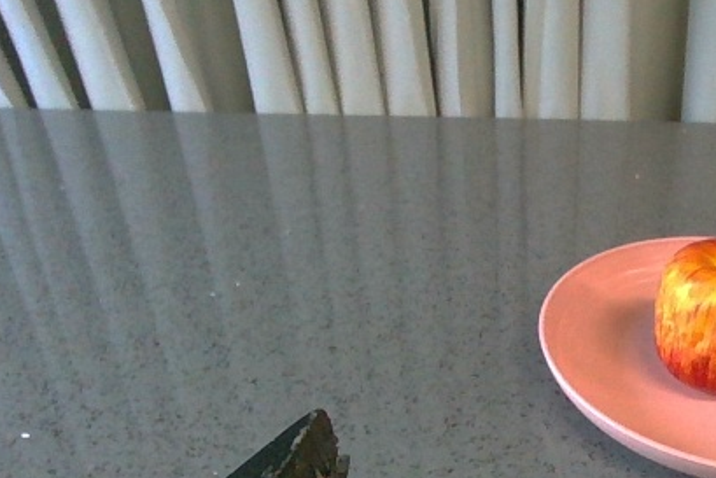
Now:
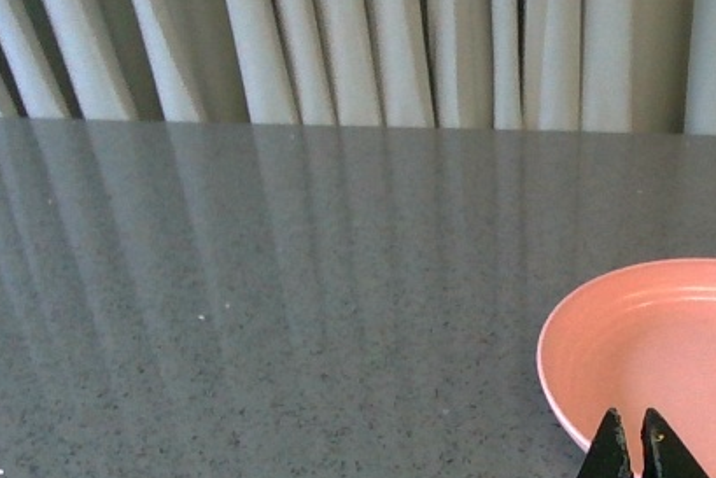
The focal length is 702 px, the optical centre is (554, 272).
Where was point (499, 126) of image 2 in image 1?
[500, 115]
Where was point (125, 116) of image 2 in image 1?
[132, 106]
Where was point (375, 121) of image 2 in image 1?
[378, 110]
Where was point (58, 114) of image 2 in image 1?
[66, 104]
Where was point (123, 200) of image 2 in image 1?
[133, 186]
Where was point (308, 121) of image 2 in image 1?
[312, 110]
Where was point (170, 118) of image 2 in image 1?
[177, 107]
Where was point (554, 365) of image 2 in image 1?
[555, 335]
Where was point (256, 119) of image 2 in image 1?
[261, 109]
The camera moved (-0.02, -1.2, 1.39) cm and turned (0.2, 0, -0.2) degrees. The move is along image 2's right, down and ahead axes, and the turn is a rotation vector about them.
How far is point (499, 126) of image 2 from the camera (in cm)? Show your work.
Same point in image 1: (500, 115)
Lens distortion: small
Without the rotation = (500, 115) rotated by (-0.2, 0, 0.2) degrees = (501, 117)
Disparity in y = 117 - 126 = -9 px, too small to triangulate
Estimated depth: about 73.1 cm
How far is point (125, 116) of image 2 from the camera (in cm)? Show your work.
Same point in image 1: (132, 106)
Lens distortion: small
Without the rotation = (132, 106) rotated by (-0.2, 0, 0.2) degrees = (133, 107)
Disparity in y = 107 - 116 = -9 px, too small to triangulate
Estimated depth: about 74.4 cm
